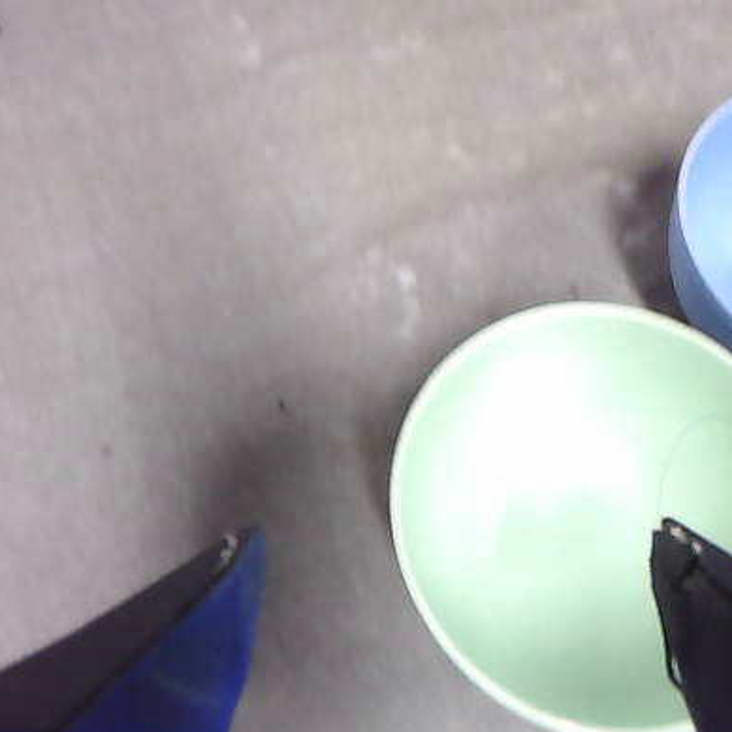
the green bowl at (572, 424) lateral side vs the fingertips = Right
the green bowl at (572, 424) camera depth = 14.3 inches
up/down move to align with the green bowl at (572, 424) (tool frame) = Down by 2.9 inches
